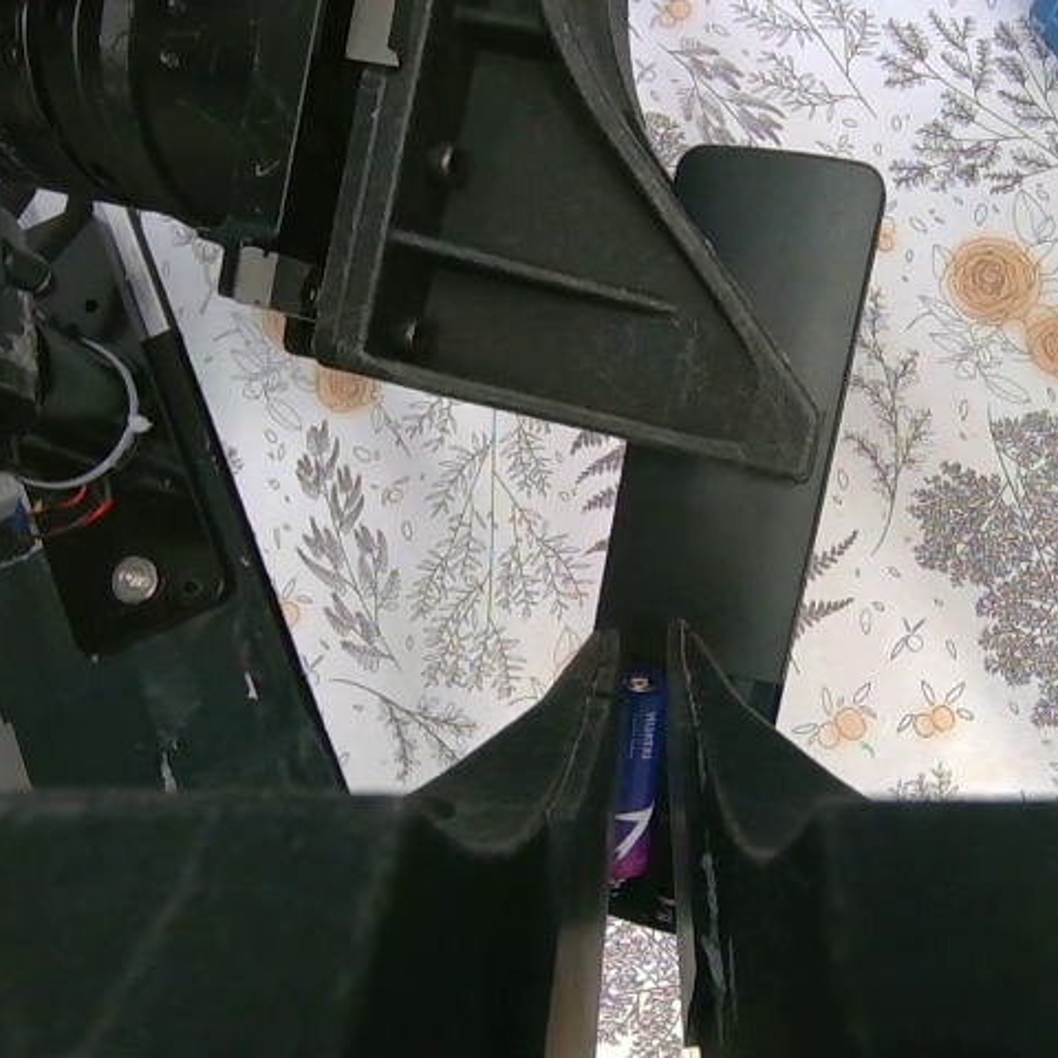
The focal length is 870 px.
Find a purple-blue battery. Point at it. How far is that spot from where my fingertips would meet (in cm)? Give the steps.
Where the fingertips would meet: pixel (642, 650), depth ≈ 14.9 cm
Purple-blue battery: pixel (642, 693), depth ≈ 15.9 cm
Ahead = object depth - fingertip depth = 15.9 - 14.9 = 1.0 cm
Right of the fingertips ≈ 0.0 cm
Down from the fingertips ≈ 0.9 cm
Straight-line distance = √(ahead² + right² + down²) = √(1.0² + 0.0² + 0.9²) = 1.3 cm
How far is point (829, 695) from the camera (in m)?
0.35
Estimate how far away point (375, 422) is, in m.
0.38
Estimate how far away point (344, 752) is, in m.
0.35
